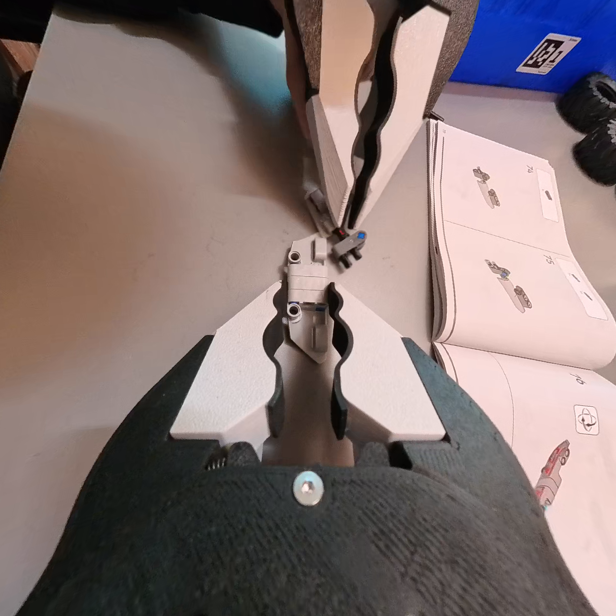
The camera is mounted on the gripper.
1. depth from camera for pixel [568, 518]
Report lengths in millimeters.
148
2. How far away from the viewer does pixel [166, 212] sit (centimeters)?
15.5
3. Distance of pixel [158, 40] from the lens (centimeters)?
19.0
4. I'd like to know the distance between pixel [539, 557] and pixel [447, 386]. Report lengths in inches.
1.4
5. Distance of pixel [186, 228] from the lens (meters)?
0.154
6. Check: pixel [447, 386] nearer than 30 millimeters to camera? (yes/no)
no
